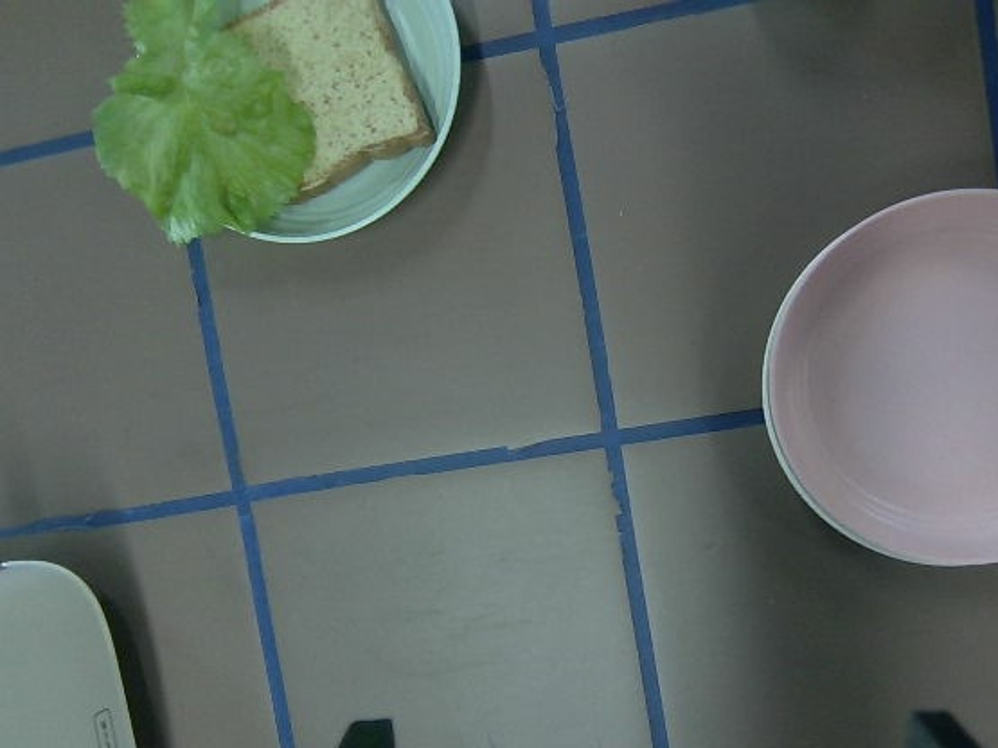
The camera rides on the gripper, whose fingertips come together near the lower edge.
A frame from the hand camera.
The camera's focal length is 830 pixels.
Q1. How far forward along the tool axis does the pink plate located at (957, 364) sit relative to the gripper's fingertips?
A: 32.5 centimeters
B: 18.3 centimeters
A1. A

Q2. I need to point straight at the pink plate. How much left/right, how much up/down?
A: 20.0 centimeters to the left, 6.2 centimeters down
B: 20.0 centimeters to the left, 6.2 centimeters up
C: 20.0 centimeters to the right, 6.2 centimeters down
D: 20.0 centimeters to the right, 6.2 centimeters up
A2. D

